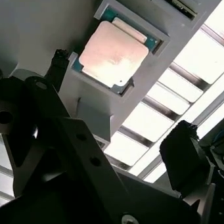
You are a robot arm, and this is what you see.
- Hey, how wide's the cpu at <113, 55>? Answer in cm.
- Something like 4.4 cm.
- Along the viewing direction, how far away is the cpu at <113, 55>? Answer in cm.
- The cpu at <113, 55> sits about 19.8 cm away.
